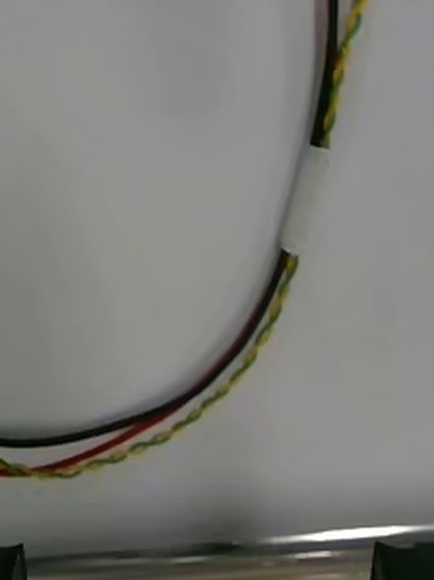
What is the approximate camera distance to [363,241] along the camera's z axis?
0.539 ft

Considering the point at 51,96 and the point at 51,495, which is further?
the point at 51,495

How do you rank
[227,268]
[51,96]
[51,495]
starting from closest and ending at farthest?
[51,96]
[227,268]
[51,495]

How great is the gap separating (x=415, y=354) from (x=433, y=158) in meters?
0.05

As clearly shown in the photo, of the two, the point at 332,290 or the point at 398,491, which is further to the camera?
the point at 398,491

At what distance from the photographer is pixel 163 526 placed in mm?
196

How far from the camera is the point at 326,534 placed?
0.20m

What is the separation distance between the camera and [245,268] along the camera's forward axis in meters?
0.17

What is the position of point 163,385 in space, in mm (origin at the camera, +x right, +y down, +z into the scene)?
(-12, 21, 177)

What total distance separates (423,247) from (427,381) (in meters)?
0.03

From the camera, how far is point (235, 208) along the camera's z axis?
0.519 feet

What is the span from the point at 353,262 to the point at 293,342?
2.3 centimetres

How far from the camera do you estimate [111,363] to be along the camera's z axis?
173 millimetres

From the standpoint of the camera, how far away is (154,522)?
195 mm

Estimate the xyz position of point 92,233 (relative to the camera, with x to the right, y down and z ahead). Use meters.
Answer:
(-0.026, -0.012, 0.158)

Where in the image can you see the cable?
(310, 204)

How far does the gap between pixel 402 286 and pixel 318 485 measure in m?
0.06

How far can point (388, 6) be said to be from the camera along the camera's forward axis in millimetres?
141
